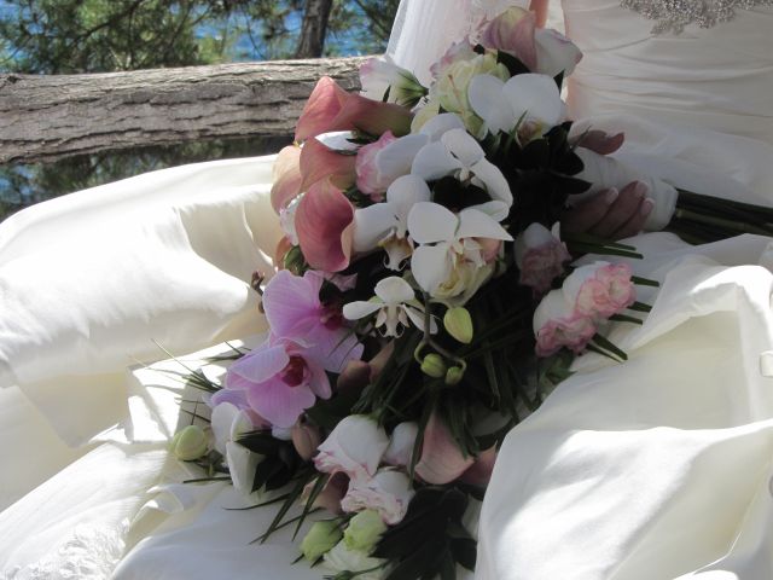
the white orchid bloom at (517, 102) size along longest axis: 0.08 metres
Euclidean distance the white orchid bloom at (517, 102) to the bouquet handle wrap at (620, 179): 0.13 metres
